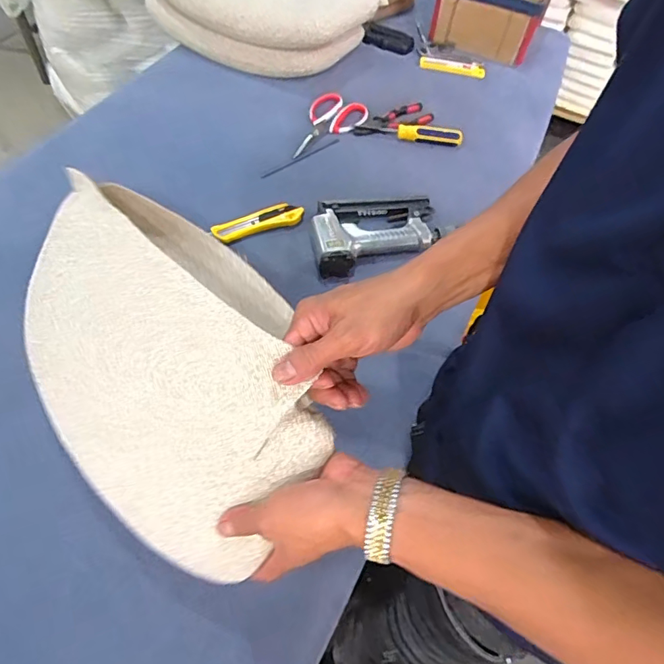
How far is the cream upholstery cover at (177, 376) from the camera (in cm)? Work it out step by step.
Edges: (33, 268), (324, 464)
Physical size ~ 35.4 cm
Size in the image = sqrt((324 - 33)**2 + (464 - 268)**2) = 351 px
Focal length ~ 490 px
Distance from the camera = focal length * physical size / size in the image = 490 * 35.4 / 351 = 49.4 cm
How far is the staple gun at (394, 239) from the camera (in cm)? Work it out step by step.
Edges: (312, 237), (445, 231)
Physical size ~ 19.8 cm
Size in the image = sqrt((445 - 312)**2 + (237 - 231)**2) = 133 px
Distance from the camera = focal length * physical size / size in the image = 490 * 19.8 / 133 = 72.9 cm
